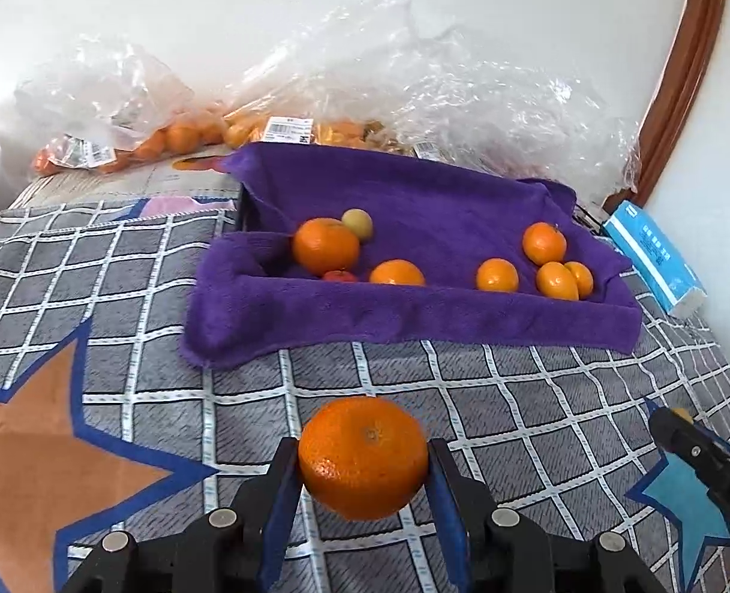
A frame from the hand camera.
Query: In this image, which is closer: the purple towel-lined tray @ (x=429, y=322) or the point at (x=405, y=52)?
a) the purple towel-lined tray @ (x=429, y=322)
b) the point at (x=405, y=52)
Result: a
Query: The grey checked blanket @ (x=489, y=394) or the round orange mandarin @ (x=363, y=457), which one's closer?
a) the round orange mandarin
b) the grey checked blanket
Result: a
Query: Looking at this photo, what's the depth of the point at (x=236, y=405)?
a) 271mm
b) 161mm
Result: b
Query: the depth at the point at (x=406, y=422)?
a) 170mm
b) 105mm
Result: b
Query: the depth at the point at (x=352, y=412)?
a) 104mm
b) 52mm
Result: a
Query: Camera distance of the point at (x=376, y=36)?
a) 351mm
b) 708mm
Result: a
